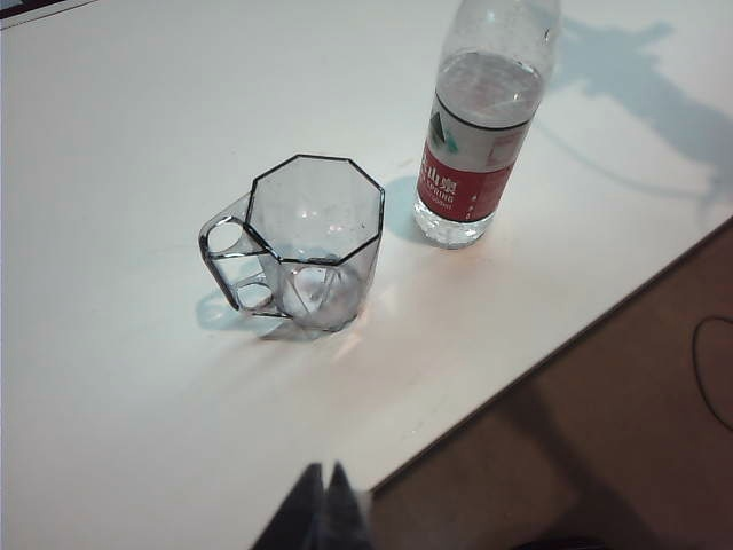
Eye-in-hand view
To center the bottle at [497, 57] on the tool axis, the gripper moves 7.2 centimeters to the right and 4.6 centimeters up.
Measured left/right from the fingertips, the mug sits 3.8 centimeters to the left.
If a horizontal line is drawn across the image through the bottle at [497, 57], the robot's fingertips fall below it.
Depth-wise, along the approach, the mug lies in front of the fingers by 26.1 centimeters.
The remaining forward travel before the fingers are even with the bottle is 24.0 centimeters.
